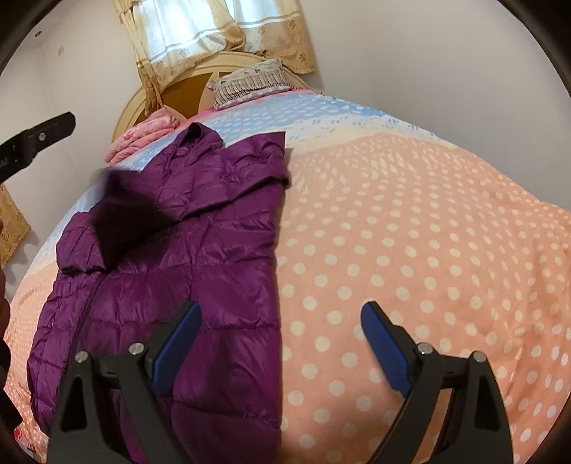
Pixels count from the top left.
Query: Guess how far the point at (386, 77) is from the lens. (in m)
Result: 1.167
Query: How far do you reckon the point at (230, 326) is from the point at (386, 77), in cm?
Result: 188.8
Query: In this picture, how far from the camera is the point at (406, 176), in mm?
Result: 218
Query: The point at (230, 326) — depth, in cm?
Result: 12.9
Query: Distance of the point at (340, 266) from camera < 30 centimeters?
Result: Yes
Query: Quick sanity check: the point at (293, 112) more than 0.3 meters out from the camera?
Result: Yes
